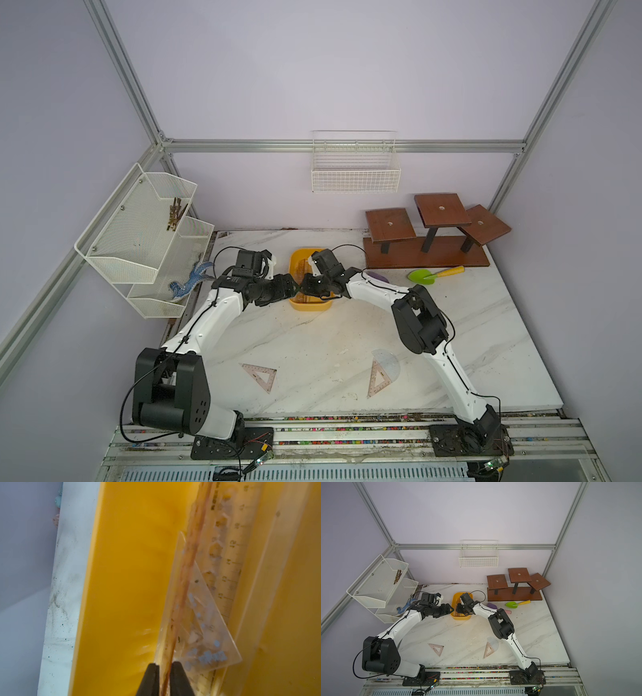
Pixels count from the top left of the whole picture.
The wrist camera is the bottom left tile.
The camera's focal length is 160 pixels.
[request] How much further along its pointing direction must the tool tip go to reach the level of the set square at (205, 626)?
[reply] Around 1.5cm
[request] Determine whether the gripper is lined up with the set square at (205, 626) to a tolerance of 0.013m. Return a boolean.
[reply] False
